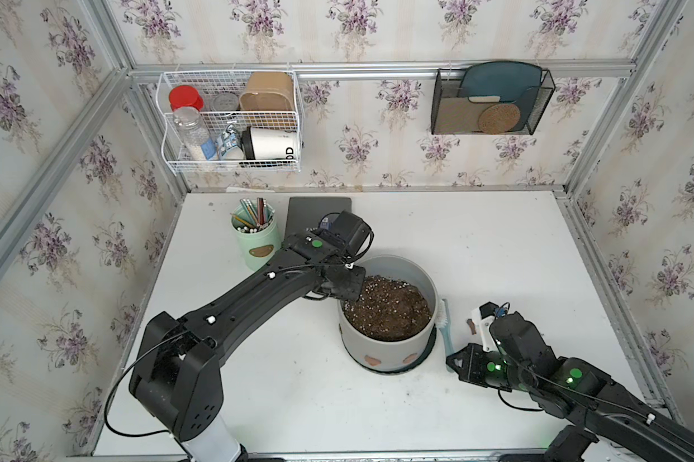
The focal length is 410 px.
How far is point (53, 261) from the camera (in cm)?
76.3
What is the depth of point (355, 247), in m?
0.681
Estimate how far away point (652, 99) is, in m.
0.954
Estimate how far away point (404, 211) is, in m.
1.184
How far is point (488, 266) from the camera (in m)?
1.058
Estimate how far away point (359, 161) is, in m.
1.201
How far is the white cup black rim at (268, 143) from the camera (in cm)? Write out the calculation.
Edges: (240, 143), (296, 143)
True size ≈ 12.5 cm
Size in pixels = 296 - 240 = 56 px
Distance from the camera = focal length × true size / size in pixels = 410 × 12.5 / 56 = 91.5 cm
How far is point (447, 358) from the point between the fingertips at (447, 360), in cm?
0.8
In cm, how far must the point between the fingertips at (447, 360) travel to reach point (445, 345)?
3.4
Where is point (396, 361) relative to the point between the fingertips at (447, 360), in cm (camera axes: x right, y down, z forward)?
-9.9, 0.6, 1.2
